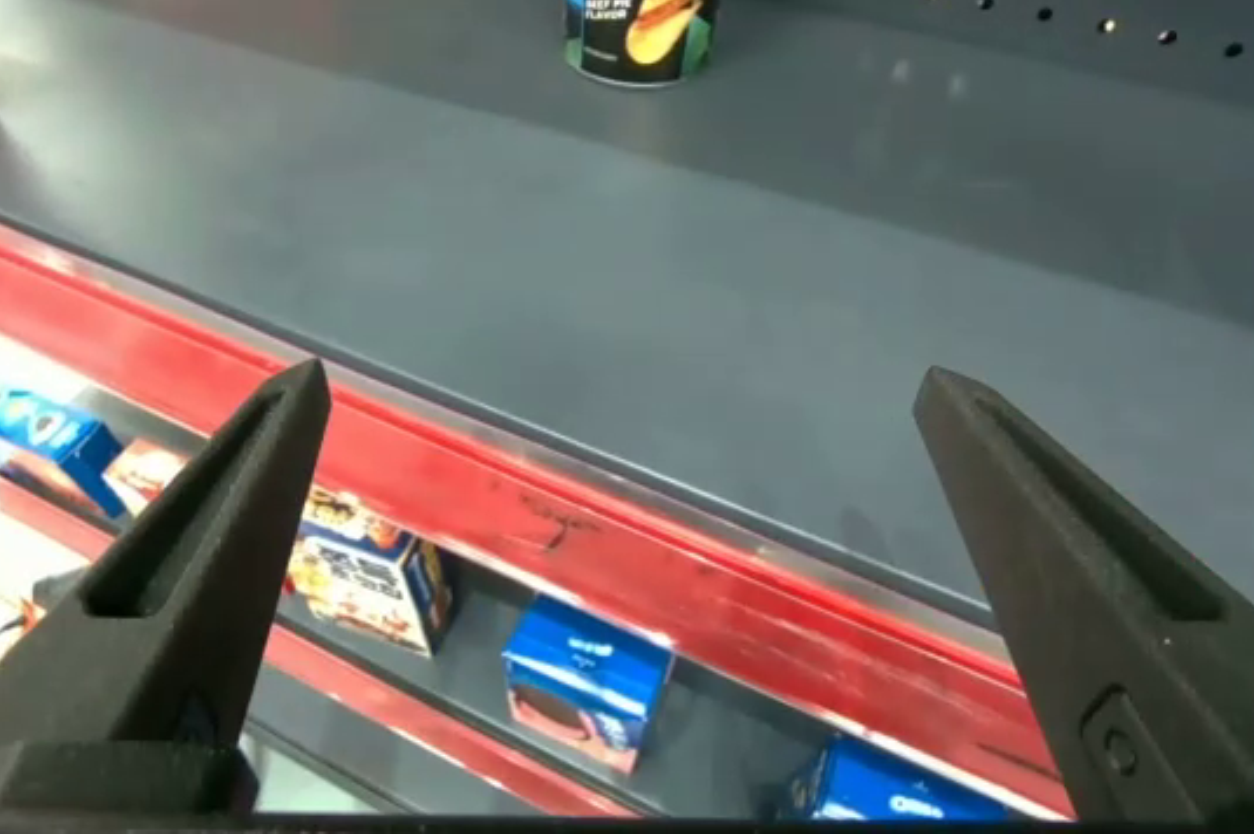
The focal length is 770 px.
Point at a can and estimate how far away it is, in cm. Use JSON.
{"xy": [636, 29], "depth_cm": 33.7}
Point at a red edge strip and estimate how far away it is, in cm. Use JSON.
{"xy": [751, 619], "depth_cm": 22.6}
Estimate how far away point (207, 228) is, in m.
0.290
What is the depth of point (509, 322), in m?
0.269
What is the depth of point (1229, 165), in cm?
33.8
